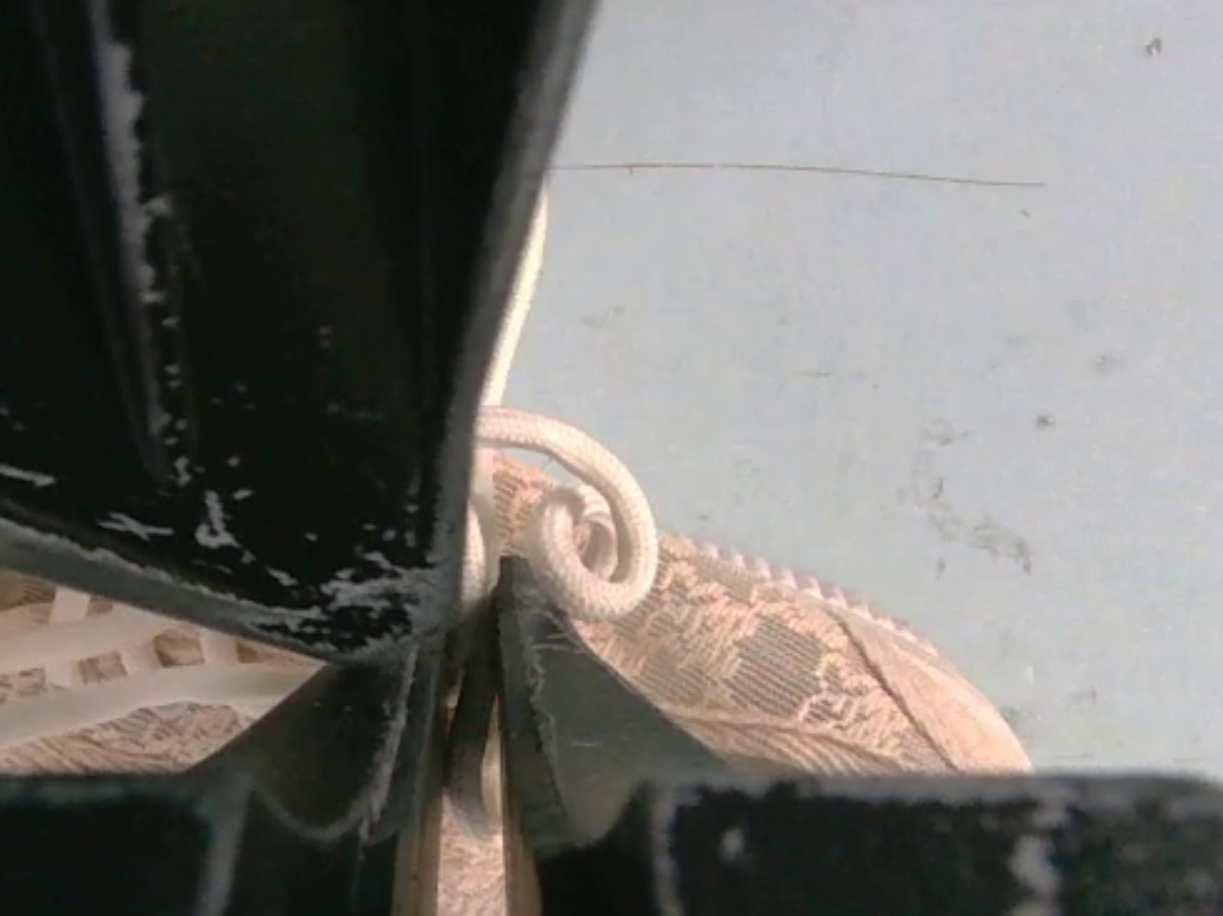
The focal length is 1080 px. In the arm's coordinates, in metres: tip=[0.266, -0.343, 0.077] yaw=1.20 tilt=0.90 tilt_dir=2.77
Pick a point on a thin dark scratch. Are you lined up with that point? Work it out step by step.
Thin dark scratch: pixel (706, 168)
Going straight down, the gripper lands at: (478, 543)
Offset right in the picture ≈ 0.047 m
Offset up in the picture ≈ 0.076 m
Picture right, in the arm's axes = (cos(yaw), sin(yaw)) = (cos(1.20), sin(1.20)) = (0.362, 0.932)
Picture up, in the arm's axes = (-sin(yaw), cos(yaw)) = (-0.932, 0.362)
Move = offset right × picture right + offset up × picture up = 0.047 × (0.362, 0.932) + 0.076 × (-0.932, 0.362) = (-0.054, 0.071) m
New position = tip + move = (0.266, -0.343) + (-0.054, 0.071) = (0.212, -0.272) m
Length of the move = √((-0.054)² + 0.071²) = 0.089 m
Lined up (within 0.02 m)? 0.089 ≥ 0.02, so no
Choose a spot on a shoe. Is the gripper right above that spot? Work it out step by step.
Shoe: pixel (16, 676)
Going straight down, the gripper lands at: (478, 543)
Offset right in the picture ≈ -0.073 m
Offset up in the picture ≈ -0.017 m
Picture right, in the arm's axes = (cos(yaw), sin(yaw)) = (cos(1.20), sin(1.20)) = (0.362, 0.932)
Picture up, in the arm's axes = (-sin(yaw), cos(yaw)) = (-0.932, 0.362)
Move = offset right × picture right + offset up × picture up = -0.073 × (0.362, 0.932) + (-0.017) × (-0.932, 0.362) = (-0.011, -0.074) m
New position = tip + move = (0.266, -0.343) + (-0.011, -0.074) = (0.255, -0.417) m
Length of the move = √((-0.011)² + (-0.074)²) = 0.075 m
Lined up (within 0.02 m)? 0.075 ≥ 0.02, so no
